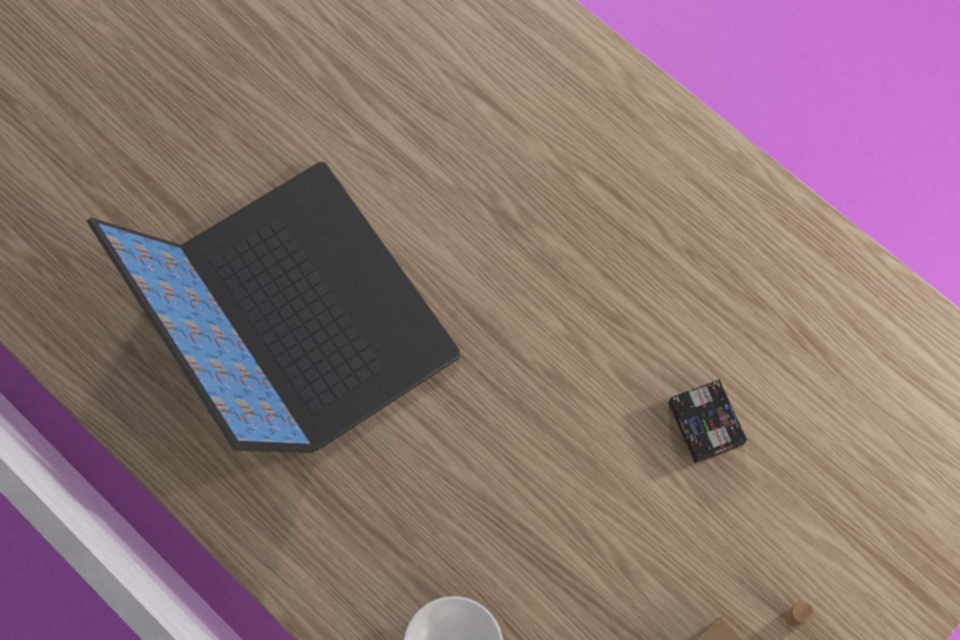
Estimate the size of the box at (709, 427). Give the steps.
True size ~ 9.1 cm
Edges: (693, 389), (721, 453)
Size in the image = sqrt((721 - 693)**2 + (453 - 389)**2) = 70 px
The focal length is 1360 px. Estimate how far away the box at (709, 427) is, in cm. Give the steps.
Depth = focal length * true size / size in the image = 1360 * 9.1 / 70 = 176.8 cm
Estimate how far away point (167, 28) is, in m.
1.986
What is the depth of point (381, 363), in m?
1.805
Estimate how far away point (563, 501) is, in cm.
175.8
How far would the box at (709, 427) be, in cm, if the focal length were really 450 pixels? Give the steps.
Depth = focal length * true size / size in the image = 450 * 9.1 / 70 = 58.5 cm
